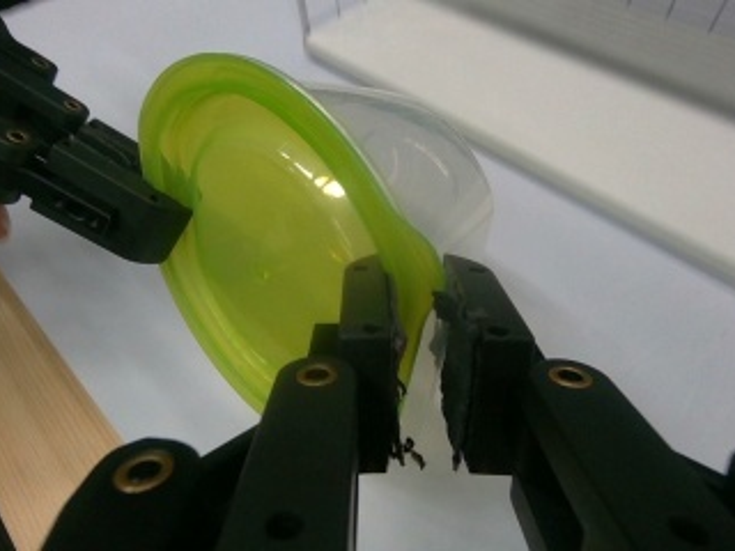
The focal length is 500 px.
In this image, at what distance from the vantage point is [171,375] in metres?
0.204

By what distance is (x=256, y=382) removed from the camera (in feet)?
0.556

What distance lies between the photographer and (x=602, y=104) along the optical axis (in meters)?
0.261

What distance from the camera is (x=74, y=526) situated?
0.048 meters

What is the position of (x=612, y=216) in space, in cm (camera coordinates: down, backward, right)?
(-2.7, -22.9, 11.2)

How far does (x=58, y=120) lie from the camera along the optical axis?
170 mm

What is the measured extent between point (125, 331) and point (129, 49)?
23.7 cm

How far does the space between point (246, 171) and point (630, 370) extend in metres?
0.158

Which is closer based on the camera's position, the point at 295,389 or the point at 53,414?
the point at 295,389

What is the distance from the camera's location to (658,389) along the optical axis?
0.186 metres

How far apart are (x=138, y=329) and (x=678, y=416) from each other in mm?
217

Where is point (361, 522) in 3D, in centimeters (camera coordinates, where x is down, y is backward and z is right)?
(8.3, -16.8, -0.2)

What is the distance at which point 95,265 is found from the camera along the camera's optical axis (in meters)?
0.240

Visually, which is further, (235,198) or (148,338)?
(148,338)

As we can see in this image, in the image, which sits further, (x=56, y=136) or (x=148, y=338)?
(x=148, y=338)

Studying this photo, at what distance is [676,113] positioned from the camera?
25.3cm

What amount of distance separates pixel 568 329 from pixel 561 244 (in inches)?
1.73
